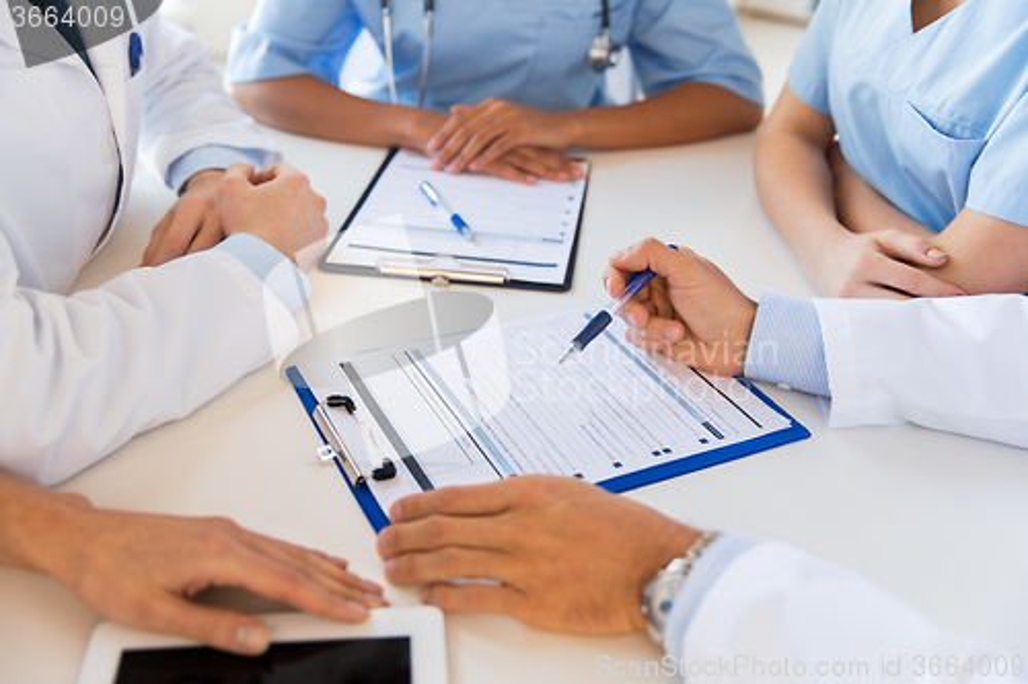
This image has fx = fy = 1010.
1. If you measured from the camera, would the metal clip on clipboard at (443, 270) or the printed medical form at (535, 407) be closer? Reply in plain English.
That would be the printed medical form.
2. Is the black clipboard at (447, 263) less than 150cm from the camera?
Yes.
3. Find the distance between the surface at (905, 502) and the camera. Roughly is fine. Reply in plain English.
That's 63cm.
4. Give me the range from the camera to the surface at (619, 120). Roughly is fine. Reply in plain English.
The camera is 106cm from the surface at (619, 120).
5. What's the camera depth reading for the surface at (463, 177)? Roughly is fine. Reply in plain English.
It's about 97cm away.
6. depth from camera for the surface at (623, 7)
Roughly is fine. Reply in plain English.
Estimated at 111cm.
